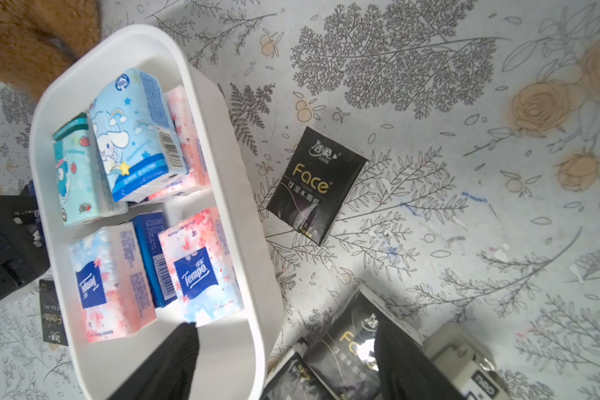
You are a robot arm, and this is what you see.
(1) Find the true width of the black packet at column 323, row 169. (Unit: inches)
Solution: ~1.7 inches.
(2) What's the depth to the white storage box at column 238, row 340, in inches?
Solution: ~8.4 inches.
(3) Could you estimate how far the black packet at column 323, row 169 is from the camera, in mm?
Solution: ~166 millimeters.
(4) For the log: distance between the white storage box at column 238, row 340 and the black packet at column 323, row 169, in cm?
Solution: ~15.3 centimeters.
